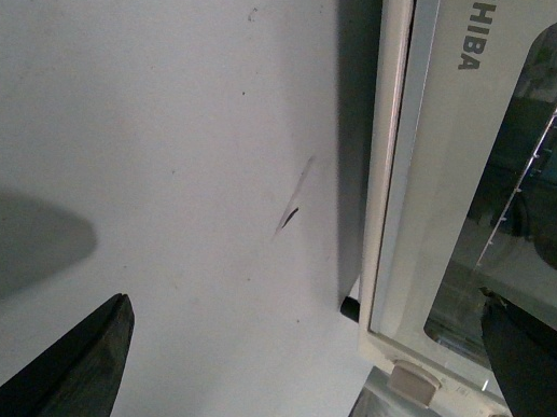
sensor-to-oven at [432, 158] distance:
16.9 cm.
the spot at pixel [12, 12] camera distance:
6.5 cm.
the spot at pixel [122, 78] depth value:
8.7 cm.
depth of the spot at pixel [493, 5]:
11.9 cm.
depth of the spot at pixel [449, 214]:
18.7 cm.
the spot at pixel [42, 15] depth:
6.9 cm.
